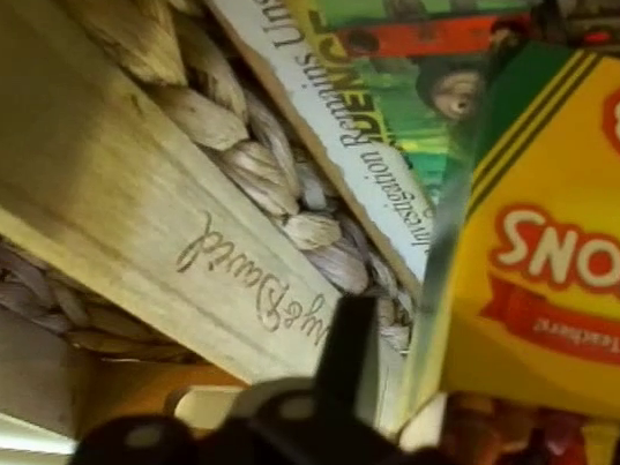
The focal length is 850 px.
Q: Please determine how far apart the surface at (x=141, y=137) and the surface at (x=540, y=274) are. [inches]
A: 4 in
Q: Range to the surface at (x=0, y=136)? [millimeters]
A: 174 mm
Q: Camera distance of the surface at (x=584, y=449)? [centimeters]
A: 16 cm
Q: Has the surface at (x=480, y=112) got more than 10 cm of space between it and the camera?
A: Yes
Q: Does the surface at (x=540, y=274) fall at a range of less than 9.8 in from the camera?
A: Yes
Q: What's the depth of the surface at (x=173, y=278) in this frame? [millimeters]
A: 224 mm
